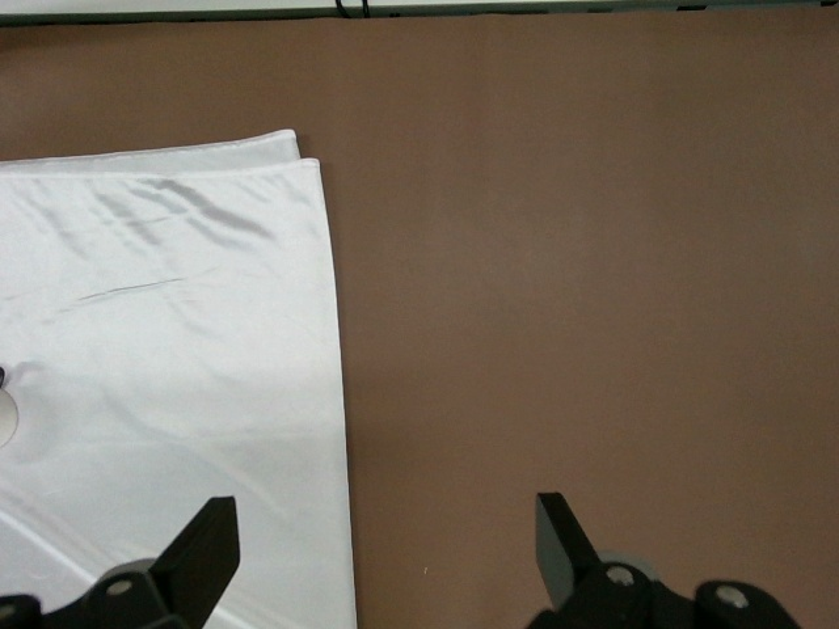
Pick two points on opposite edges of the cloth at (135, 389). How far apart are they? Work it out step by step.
True size ≈ 41.4 cm
Opposite edges: (12, 396), (339, 378)
Size in pixels = √((339 − 12)² + (396 − 378)²) = 327 px
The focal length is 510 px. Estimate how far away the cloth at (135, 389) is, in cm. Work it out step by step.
Distance = focal length × true size / size in pixels = 510 × 41.4 / 327 = 64.6 cm
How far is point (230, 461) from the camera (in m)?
0.639
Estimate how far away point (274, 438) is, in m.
0.639
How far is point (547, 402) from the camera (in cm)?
64.2
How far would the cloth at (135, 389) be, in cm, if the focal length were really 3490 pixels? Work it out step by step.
Distance = focal length × true size / size in pixels = 3490 × 41.4 / 327 = 441.9 cm
